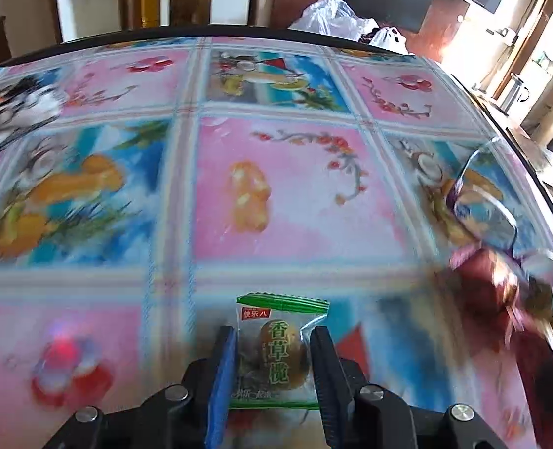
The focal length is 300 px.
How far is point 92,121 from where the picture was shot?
200mm

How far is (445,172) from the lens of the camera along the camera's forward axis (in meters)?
0.23

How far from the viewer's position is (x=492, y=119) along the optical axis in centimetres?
31.1

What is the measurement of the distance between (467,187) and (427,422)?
0.670 ft

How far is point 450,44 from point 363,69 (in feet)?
5.44

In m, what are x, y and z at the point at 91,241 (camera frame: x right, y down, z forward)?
(-0.099, 0.007, 0.141)

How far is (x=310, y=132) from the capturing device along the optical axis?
0.730ft

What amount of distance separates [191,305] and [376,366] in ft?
0.30

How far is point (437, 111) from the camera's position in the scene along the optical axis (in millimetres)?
282

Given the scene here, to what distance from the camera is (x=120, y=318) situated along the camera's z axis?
0.395 ft

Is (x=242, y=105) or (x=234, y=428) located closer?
(x=234, y=428)

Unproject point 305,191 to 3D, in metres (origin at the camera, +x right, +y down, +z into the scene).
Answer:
(0.018, -0.020, 0.185)

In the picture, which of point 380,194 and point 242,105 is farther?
point 242,105

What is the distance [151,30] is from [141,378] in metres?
0.41

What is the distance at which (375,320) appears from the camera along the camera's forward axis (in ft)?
0.47

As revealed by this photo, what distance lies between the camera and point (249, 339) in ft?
0.37

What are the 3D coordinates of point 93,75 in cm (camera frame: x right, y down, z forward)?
(-18.8, -16.2, 24.7)

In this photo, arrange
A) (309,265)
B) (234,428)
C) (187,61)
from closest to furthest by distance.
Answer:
(234,428)
(309,265)
(187,61)

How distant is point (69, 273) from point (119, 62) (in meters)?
0.25

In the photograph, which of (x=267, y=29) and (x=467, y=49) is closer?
(x=267, y=29)

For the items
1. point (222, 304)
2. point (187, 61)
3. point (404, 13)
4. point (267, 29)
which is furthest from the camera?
point (404, 13)

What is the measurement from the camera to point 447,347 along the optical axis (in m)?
0.14

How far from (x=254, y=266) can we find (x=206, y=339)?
4.3 cm
